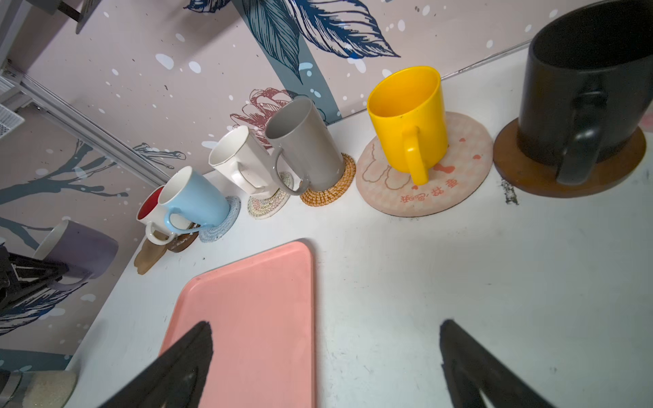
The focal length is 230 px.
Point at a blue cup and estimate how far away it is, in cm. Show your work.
Position in the image: (191, 197)
Edges: (167, 183), (211, 227)
Apparent size = √((211 − 167)² + (227 − 183)²) = 62 px
Physical size ≈ 11.5 cm
Depth = focal length × physical size / apparent size = 230 × 11.5 / 62 = 42.7 cm
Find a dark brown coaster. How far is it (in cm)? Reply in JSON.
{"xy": [531, 176], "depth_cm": 23.1}
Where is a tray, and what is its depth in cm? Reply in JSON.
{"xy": [252, 296], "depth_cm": 33.2}
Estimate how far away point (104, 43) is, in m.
0.461
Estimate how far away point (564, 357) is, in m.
0.165
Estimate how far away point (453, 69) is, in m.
0.408
